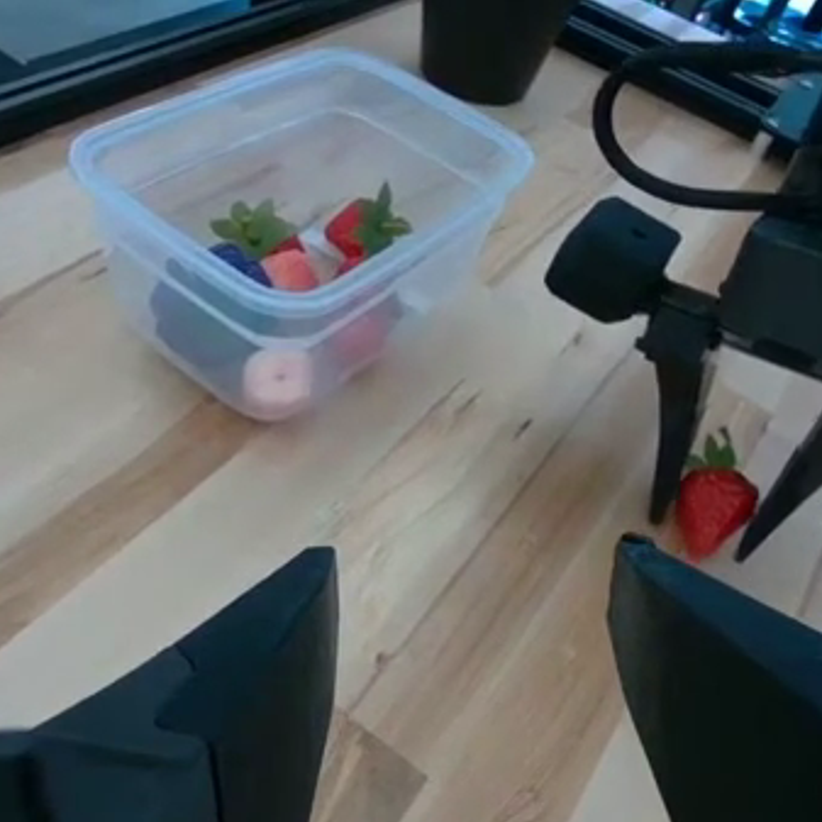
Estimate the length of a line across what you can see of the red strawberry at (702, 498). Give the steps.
Real span: about 3.2 cm
Edge pixels: (673, 514), (745, 477)
Span in the image = sqrt((745 - 673)^2 + (514 - 477)^2) = 81 px
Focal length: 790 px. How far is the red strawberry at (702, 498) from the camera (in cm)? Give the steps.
Distance from the camera = focal length * real span / span in the image = 790 * 3.2 / 81 = 31.2 cm
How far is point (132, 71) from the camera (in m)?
0.460
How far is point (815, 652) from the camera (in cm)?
7.1
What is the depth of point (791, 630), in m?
0.076
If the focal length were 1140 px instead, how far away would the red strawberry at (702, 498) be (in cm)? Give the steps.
Distance from the camera = focal length * real span / span in the image = 1140 * 3.2 / 81 = 45.0 cm
